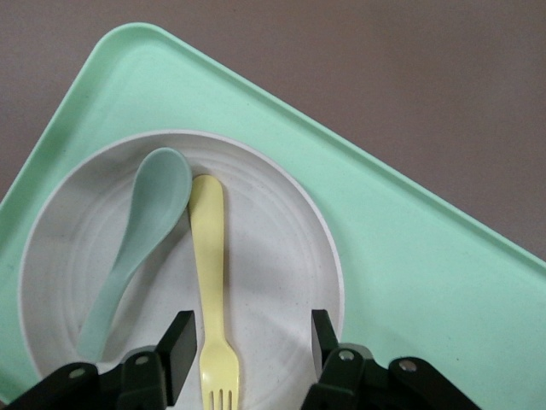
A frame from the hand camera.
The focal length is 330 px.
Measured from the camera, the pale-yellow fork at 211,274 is 205 mm away.
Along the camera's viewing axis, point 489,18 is 212 mm out.
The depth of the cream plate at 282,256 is 214 mm.
